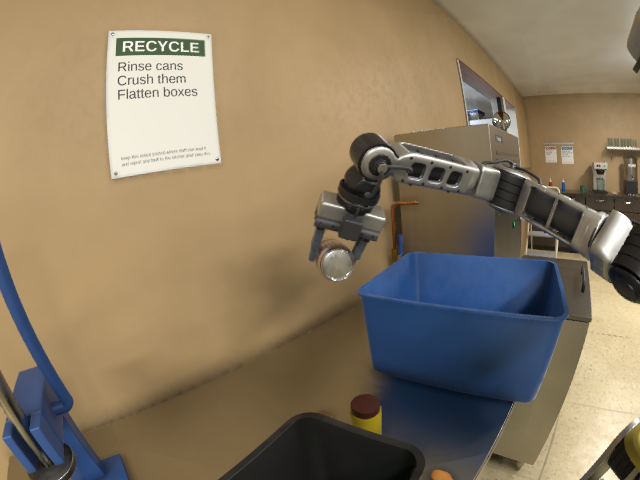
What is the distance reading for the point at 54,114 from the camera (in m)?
0.372

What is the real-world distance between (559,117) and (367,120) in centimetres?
458.8

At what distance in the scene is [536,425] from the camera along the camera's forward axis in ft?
2.559

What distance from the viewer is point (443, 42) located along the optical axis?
1.452 meters

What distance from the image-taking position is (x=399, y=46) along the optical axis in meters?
1.110

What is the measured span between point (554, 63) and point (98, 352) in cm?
403.7

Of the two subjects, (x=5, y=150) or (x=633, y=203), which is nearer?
(x=5, y=150)

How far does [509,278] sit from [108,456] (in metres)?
0.984

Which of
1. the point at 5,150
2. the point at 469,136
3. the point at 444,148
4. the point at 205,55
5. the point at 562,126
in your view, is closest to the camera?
the point at 5,150

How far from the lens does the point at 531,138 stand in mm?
3832

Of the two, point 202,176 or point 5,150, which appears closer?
point 5,150

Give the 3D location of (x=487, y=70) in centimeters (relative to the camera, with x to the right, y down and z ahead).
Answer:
(154.8, -156.7, 215.3)

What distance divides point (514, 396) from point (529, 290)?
30.0 centimetres

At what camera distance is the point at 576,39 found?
1470 mm

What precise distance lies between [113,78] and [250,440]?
74.9 cm

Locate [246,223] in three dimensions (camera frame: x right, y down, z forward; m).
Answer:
(-0.176, -0.039, 0.701)

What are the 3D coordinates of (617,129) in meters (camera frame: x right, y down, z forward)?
(4.488, -1.667, 2.676)

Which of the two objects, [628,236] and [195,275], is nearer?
[628,236]

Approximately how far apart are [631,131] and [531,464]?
4872mm

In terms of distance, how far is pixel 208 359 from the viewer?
0.648 m

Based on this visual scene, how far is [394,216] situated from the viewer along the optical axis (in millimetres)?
1065

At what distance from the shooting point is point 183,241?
59.6cm

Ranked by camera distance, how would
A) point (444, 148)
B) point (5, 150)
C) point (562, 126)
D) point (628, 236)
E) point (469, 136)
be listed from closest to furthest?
point (628, 236) < point (5, 150) < point (469, 136) < point (444, 148) < point (562, 126)
